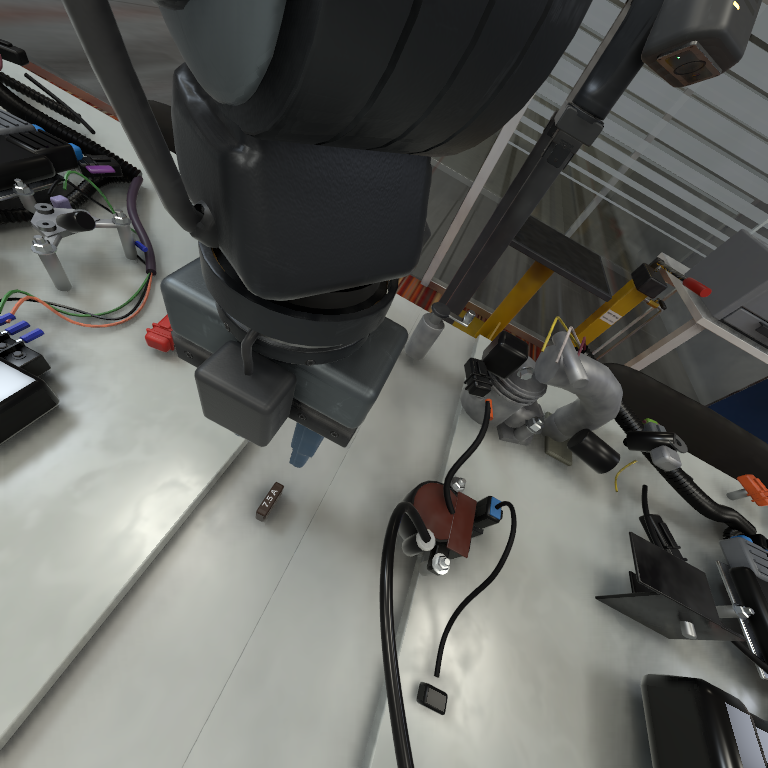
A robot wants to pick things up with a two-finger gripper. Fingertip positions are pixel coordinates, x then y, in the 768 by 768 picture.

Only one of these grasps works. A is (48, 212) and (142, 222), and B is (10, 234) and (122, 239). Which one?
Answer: B

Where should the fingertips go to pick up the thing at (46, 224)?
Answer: [[19, 236], [115, 240]]

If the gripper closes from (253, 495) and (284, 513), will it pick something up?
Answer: Yes

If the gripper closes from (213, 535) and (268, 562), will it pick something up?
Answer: No

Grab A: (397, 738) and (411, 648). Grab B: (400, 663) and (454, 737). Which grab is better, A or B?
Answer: B

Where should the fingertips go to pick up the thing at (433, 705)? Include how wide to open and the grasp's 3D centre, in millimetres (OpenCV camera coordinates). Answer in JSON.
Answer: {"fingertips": [[422, 729], [434, 666]], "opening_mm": 35, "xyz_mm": [32, 227, 229]}

